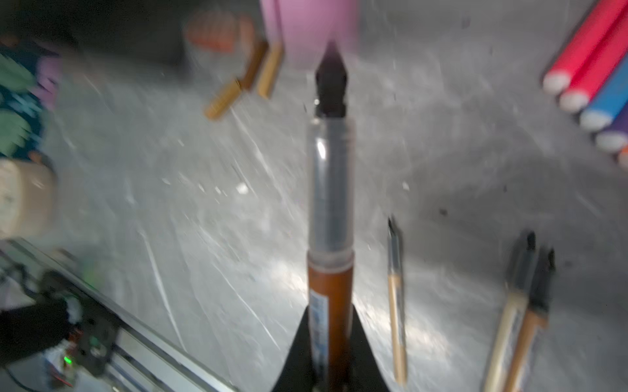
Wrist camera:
From where the camera sits, does the spot at <177, 326> lie nearer than the spot at <511, 30>? Answer: No
Report the depth value at the spot at <66, 367>. Answer in inches. No need to be exact. Answer: 12 inches
please estimate depth for the spot at <260, 136>
Answer in inches. No need to be exact. Answer: 10 inches
The spot at <535, 37> vs the spot at <167, 109>: is the first one nearer the camera? Answer: Yes
